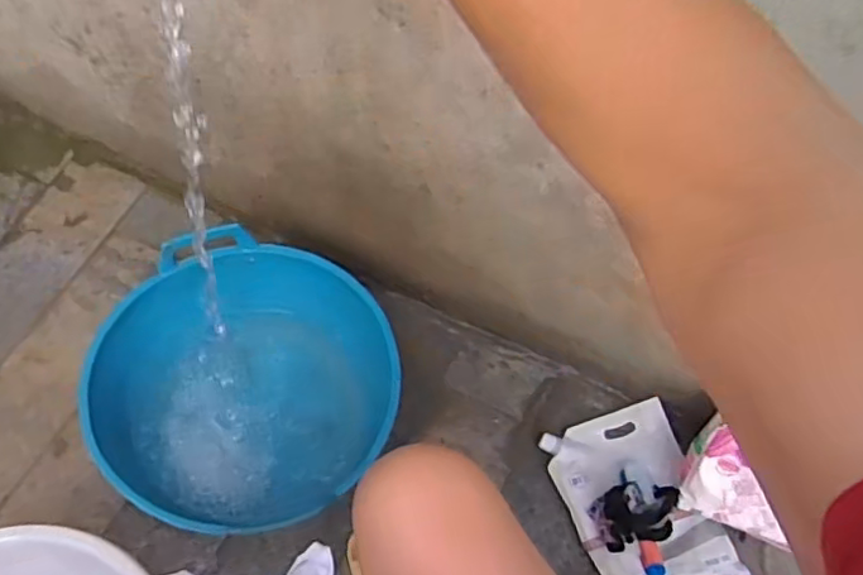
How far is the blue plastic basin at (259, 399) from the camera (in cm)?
96.2
